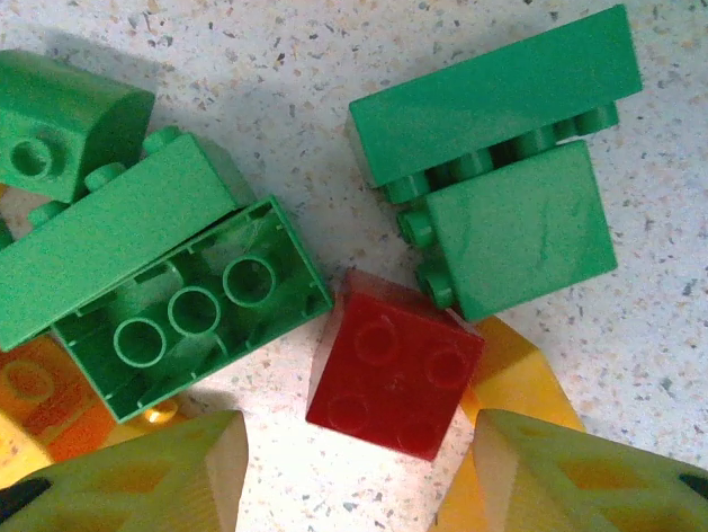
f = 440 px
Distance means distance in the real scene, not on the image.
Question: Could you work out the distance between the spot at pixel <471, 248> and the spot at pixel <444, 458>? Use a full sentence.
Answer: The spot at pixel <471, 248> and the spot at pixel <444, 458> sit about 7.8 cm from each other.

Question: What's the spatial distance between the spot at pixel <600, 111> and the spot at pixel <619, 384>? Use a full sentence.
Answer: The direct distance between the spot at pixel <600, 111> and the spot at pixel <619, 384> works out to 9.0 cm.

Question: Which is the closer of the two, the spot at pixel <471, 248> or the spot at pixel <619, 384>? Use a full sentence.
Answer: For the spot at pixel <471, 248> versus the spot at pixel <619, 384>, closer to the camera is the spot at pixel <471, 248>.

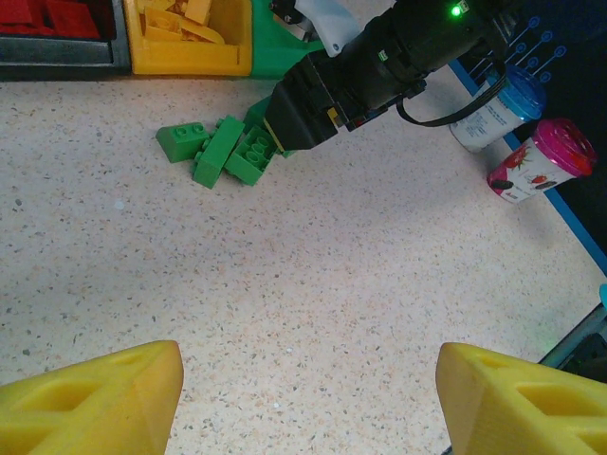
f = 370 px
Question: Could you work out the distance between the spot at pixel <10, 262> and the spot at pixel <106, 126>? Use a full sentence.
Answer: The spot at pixel <10, 262> and the spot at pixel <106, 126> sit about 13.7 cm from each other.

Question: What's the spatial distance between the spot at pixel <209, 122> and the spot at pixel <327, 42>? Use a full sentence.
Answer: The direct distance between the spot at pixel <209, 122> and the spot at pixel <327, 42> works out to 14.6 cm.

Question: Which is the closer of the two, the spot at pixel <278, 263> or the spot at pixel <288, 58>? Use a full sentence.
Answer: For the spot at pixel <278, 263> versus the spot at pixel <288, 58>, closer to the camera is the spot at pixel <278, 263>.

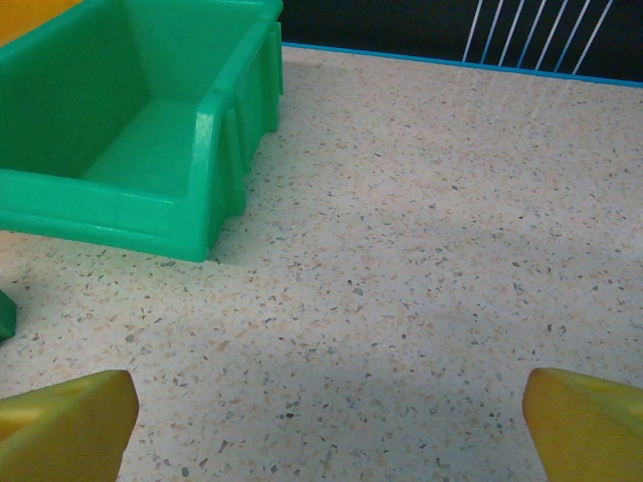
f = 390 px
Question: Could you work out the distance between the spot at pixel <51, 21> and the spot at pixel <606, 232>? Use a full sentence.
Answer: The spot at pixel <51, 21> and the spot at pixel <606, 232> sit about 34.5 cm from each other.

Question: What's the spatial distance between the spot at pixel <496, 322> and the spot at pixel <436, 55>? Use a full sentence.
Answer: The direct distance between the spot at pixel <496, 322> and the spot at pixel <436, 55> works out to 33.1 cm.

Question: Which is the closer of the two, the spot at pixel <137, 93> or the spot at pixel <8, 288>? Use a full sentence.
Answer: For the spot at pixel <137, 93> versus the spot at pixel <8, 288>, closer to the camera is the spot at pixel <8, 288>.

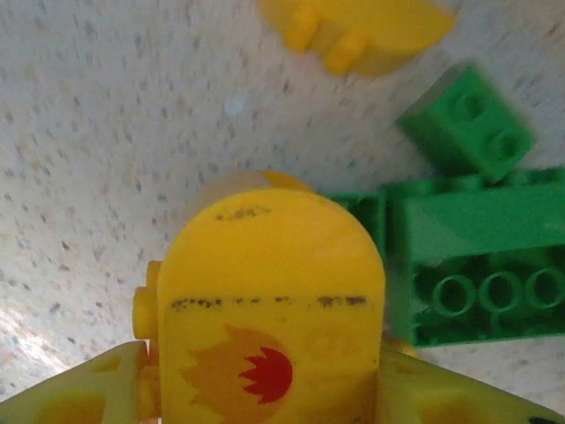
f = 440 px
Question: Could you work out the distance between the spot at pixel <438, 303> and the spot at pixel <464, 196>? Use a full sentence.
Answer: The spot at pixel <438, 303> and the spot at pixel <464, 196> sit about 3.6 cm from each other.

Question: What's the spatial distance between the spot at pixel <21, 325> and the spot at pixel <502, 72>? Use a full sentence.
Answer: The direct distance between the spot at pixel <21, 325> and the spot at pixel <502, 72> works out to 19.6 cm.

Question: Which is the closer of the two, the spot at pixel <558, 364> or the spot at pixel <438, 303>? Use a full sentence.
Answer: For the spot at pixel <558, 364> versus the spot at pixel <438, 303>, closer to the camera is the spot at pixel <438, 303>.

